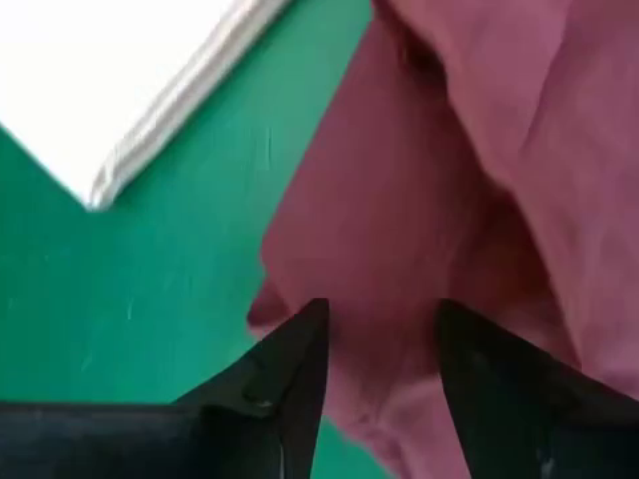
Between the fabric at (459,228) and the spot at (61,454), the nearer to the camera turns out to be the spot at (61,454).
From the look of it, the spot at (425,51) is 113 mm from the camera.
Between the fabric at (459,228) and the spot at (437,186), the distance is 12 mm.
